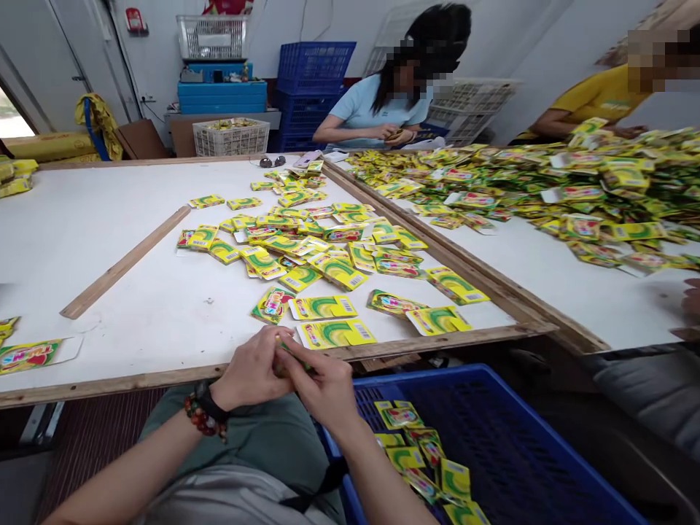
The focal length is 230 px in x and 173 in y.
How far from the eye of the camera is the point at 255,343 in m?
0.290

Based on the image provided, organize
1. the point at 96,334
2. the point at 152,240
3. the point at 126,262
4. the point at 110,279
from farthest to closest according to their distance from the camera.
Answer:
the point at 152,240
the point at 126,262
the point at 110,279
the point at 96,334

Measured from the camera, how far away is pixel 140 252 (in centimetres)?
40.2

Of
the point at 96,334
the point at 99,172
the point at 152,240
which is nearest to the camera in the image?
the point at 96,334

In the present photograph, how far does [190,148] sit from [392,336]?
246.7 cm

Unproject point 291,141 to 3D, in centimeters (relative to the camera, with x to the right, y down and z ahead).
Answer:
(-52.9, -160.8, 230.2)

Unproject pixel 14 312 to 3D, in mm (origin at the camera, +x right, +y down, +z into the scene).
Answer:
(-597, 132, 200)

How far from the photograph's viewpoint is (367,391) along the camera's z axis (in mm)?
1042

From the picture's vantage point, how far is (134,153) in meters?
1.380

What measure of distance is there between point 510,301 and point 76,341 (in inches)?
33.01

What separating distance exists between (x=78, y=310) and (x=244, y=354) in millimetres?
341

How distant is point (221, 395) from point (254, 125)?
2.359 metres

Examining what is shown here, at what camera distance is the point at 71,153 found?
974mm

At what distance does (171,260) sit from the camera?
0.428 metres

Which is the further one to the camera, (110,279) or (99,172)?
(99,172)

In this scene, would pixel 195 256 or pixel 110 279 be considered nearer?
pixel 110 279

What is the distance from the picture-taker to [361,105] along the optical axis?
1.186 metres

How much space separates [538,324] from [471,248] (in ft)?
1.800

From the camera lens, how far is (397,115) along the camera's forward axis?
1.292 meters

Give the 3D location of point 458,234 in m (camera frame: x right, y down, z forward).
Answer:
(0.337, -0.129, 1.095)

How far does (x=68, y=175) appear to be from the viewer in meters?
0.556

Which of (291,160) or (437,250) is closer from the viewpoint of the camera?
(437,250)

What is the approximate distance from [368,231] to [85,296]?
684 mm
